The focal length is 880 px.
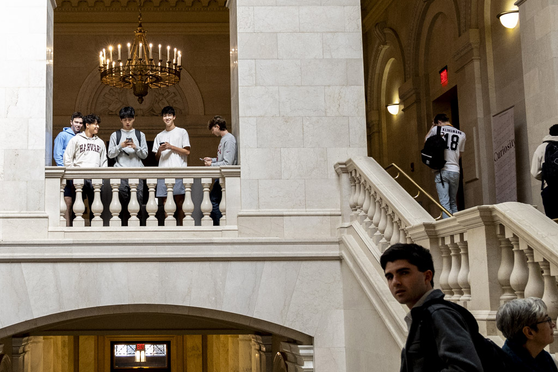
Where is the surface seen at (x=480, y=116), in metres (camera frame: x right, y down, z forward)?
(3.24, -1.15, 15.04)

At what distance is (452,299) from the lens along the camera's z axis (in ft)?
24.0

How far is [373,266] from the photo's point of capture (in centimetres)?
881

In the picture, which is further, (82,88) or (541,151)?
(82,88)

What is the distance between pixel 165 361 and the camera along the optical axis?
2422 cm

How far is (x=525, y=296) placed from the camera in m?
6.18

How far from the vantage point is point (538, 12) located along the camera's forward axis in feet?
37.4

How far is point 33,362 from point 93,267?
8.95 m

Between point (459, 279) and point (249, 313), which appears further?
point (249, 313)

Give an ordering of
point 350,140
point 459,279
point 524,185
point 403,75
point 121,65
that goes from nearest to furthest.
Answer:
1. point 459,279
2. point 350,140
3. point 524,185
4. point 121,65
5. point 403,75

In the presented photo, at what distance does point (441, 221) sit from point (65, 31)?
1442cm

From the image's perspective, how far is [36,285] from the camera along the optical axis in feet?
31.3

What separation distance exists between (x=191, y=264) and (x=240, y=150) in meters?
1.51

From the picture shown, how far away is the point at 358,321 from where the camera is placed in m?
9.37

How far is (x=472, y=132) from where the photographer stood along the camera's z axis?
15.4 metres

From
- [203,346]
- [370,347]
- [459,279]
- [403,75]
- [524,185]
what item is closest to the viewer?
[459,279]

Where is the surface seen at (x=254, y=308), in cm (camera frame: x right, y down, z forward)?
(-29, 137, 991)

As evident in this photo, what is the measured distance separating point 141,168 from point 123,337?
14297mm

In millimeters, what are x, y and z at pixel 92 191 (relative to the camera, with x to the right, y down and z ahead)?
(-2278, 66, 10523)

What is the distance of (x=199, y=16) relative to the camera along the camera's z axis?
66.1 feet

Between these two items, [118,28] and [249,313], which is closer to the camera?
[249,313]

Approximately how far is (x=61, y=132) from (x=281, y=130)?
2663 millimetres

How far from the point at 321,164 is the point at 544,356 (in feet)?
20.6
